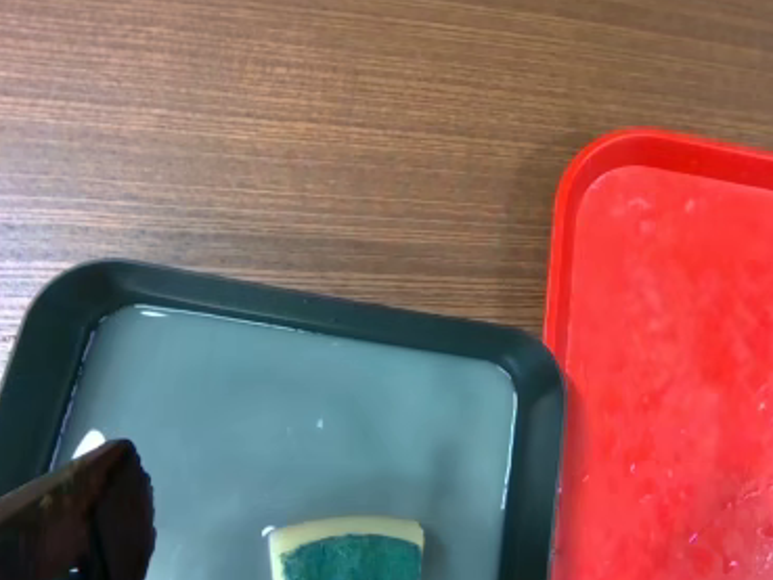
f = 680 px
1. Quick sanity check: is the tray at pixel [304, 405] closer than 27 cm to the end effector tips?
Yes
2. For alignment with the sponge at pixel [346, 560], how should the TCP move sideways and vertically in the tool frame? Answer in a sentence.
To aim the arm at the sponge at pixel [346, 560], jog it 4.7 cm to the left and 12.8 cm down.
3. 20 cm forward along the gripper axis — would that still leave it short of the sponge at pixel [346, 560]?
No
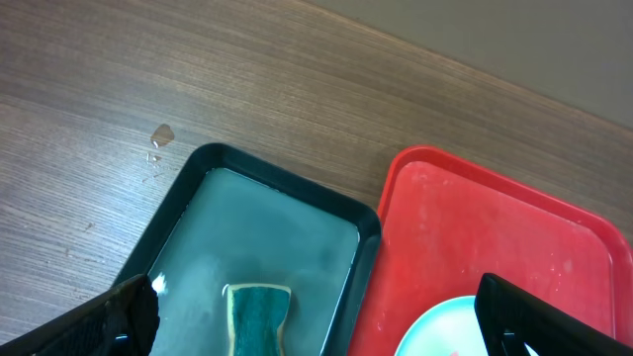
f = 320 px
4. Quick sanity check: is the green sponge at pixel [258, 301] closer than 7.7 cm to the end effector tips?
No
